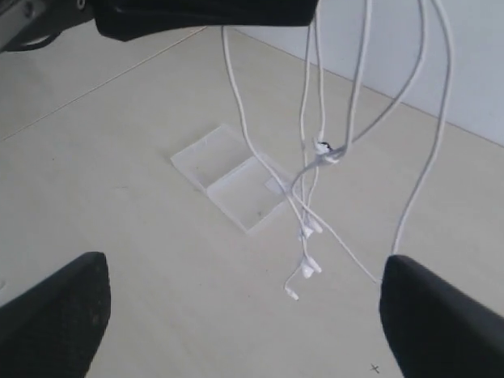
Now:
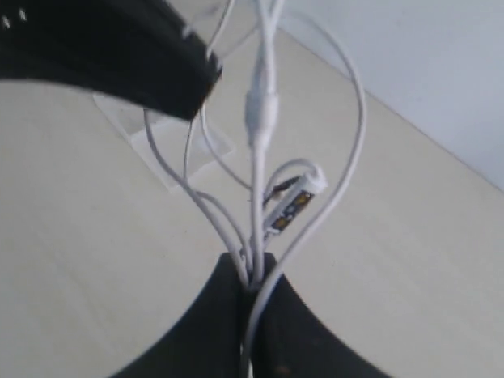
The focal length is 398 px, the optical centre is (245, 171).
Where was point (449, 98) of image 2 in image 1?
out of view
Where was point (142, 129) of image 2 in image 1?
[216, 181]
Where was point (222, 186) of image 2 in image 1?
[296, 223]
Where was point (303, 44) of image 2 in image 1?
[356, 79]
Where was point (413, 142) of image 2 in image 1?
[491, 153]
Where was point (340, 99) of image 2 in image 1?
[403, 123]
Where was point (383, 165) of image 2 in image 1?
[462, 181]
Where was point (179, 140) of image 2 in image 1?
[250, 186]
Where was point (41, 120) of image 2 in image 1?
[130, 186]
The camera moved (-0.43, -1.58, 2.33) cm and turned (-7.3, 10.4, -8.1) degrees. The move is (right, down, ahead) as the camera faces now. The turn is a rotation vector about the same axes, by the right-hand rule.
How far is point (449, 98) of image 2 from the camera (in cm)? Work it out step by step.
In image 1: out of view, so can't triangulate
Depth by eye ≈ 54.8 cm
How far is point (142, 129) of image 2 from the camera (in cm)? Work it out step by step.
In image 1: (216, 181)
Lens distortion: small
With the camera's turn undone = (216, 181) rotated by (7.3, -10.4, 8.1) degrees = (144, 120)
Shift in y = 120 − 129 = -9 px, too small to triangulate
Depth by eye ≈ 55.2 cm
